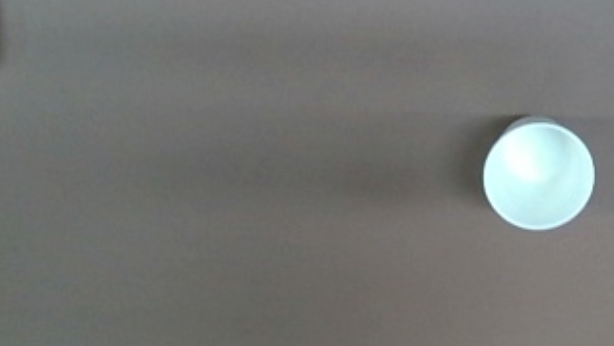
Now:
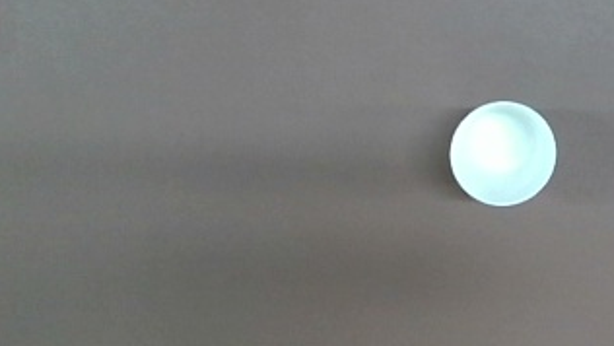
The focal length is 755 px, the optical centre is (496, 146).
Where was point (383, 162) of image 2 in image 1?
[411, 171]
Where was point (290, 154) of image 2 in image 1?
[315, 163]
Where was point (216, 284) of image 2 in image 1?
[242, 292]
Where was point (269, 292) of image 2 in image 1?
[296, 300]
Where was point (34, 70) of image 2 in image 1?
[46, 76]
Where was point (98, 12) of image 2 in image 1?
[109, 15]
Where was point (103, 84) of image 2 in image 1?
[119, 90]
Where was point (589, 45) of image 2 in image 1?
out of view
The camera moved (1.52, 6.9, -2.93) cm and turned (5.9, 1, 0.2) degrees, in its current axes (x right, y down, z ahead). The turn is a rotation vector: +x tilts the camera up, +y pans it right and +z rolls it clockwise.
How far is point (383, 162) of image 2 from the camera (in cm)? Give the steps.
Same point in image 1: (411, 171)
Lens distortion: small
Corrected for the turn = (411, 171) rotated by (-5.9, -1, -0.2) degrees = (397, 250)
Parallax in y = 250 - 162 = 88 px
Pixels from centre = 250 - 146 = 104 px
Depth = (focal length · move down - pixels from centre · move ahead) / parallax = (755 · 6.9 - 104 · (-2.93)) / 88 = (5209.5 - (-304.72)) / 88 = 5514.22 / 88 = 62.7 cm
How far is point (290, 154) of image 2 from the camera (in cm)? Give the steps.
Same point in image 1: (315, 163)
Lens distortion: small
Corrected for the turn = (315, 163) rotated by (-5.9, -1, -0.2) degrees = (300, 242)
Parallax in y = 242 - 154 = 88 px
Pixels from centre = 242 - 146 = 96 px
Depth = (focal length · move down - pixels from centre · move ahead) / parallax = (755 · 6.9 - 96 · (-2.93)) / 88 = (5209.5 - (-281.28)) / 88 = 5490.78 / 88 = 62.4 cm
